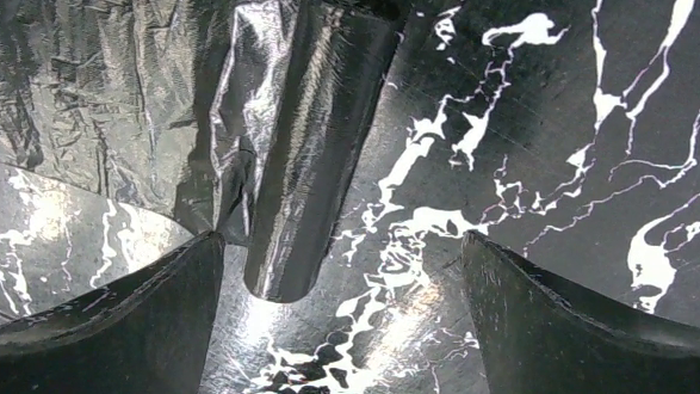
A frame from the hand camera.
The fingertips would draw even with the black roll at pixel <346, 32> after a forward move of 0.035 meters.
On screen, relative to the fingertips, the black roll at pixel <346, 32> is higher.
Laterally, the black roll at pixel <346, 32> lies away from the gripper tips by 0.001 meters to the right.
